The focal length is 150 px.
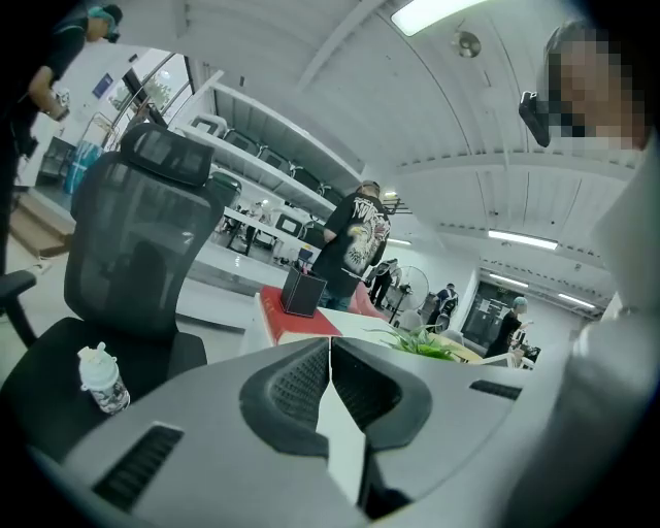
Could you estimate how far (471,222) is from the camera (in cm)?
265.5

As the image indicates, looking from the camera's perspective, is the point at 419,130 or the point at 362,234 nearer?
the point at 362,234

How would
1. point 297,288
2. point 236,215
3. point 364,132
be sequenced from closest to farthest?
1. point 297,288
2. point 236,215
3. point 364,132

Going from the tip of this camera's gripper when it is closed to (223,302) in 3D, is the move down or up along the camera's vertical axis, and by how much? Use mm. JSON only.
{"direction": "down", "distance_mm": 406}

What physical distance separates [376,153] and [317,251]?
2.017 m

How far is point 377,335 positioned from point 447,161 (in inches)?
95.95

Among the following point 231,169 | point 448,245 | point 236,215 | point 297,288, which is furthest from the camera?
point 448,245

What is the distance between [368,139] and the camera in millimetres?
2054

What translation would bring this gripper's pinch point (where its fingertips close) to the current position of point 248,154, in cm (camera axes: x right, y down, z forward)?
(-61.5, -83.8, 84.4)

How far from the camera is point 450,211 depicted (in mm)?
2808

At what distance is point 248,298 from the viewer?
1827 mm

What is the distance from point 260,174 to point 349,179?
3.035 ft

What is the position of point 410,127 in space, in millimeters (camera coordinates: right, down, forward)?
(1057, -1729, 1539)

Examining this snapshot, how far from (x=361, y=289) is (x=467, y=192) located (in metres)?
2.479

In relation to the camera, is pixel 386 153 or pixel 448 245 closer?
pixel 386 153

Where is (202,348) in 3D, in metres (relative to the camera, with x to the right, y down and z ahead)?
(-0.328, 0.229, 0.305)

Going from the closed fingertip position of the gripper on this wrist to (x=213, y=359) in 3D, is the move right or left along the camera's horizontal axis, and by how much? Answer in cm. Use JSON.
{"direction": "left", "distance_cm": 86.4}

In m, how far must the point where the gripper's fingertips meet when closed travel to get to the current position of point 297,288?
0.307

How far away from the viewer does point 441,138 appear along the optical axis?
1448mm

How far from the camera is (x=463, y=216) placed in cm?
265.6

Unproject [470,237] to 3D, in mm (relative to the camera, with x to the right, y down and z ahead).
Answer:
(3247, -505, 2871)

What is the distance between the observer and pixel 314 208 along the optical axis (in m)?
1.695

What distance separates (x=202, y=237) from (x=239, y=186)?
0.948 meters

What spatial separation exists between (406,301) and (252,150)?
10.053 ft

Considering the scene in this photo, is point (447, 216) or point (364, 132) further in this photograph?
point (447, 216)

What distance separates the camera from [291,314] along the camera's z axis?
408 mm

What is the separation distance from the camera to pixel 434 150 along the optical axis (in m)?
1.680
